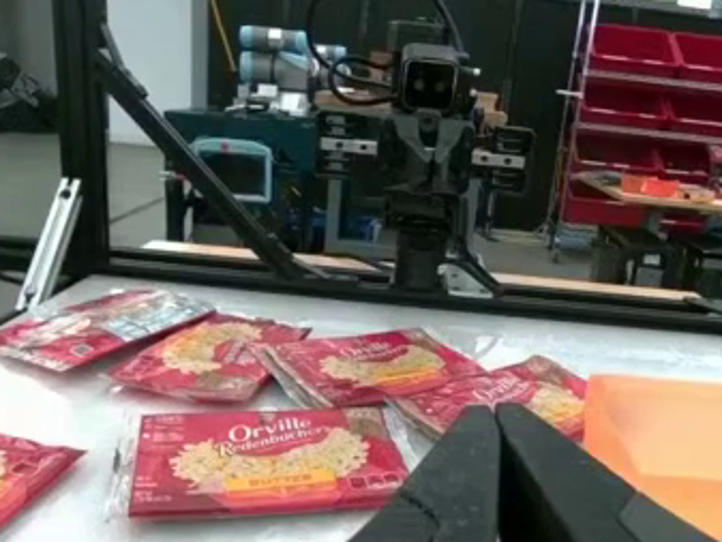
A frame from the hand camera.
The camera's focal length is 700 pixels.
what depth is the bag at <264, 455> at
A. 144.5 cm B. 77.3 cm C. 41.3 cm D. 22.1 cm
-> C
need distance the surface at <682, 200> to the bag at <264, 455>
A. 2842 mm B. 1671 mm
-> A
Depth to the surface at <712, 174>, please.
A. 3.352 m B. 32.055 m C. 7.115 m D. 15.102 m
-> A
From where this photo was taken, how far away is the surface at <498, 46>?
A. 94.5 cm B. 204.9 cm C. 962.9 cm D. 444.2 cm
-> D
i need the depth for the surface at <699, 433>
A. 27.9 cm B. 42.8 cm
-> B
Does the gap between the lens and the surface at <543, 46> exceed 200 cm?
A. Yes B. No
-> A
